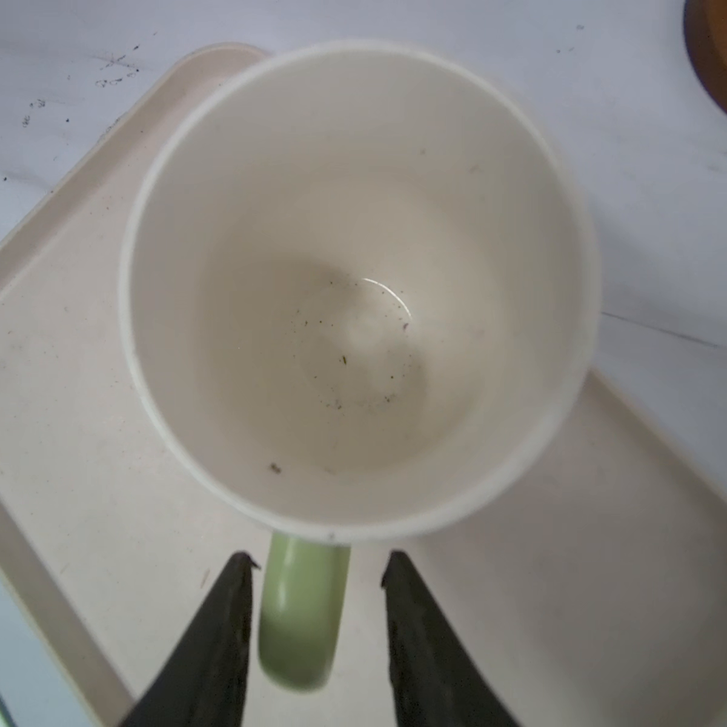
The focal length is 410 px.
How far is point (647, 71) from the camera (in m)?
0.175
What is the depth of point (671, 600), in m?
0.149
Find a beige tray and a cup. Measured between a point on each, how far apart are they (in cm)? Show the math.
Beige tray: pixel (610, 592), depth ≈ 15.1 cm
Cup: pixel (412, 304), depth ≈ 15.6 cm
Difference across the image ≈ 12.4 cm
Depth difference = 15.6 − 15.1 = 0.5 cm
Total distance = √(difference across the image² + depth difference²) = √(12.4² + 0.5²) = 12.4 cm
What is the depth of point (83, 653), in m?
0.166
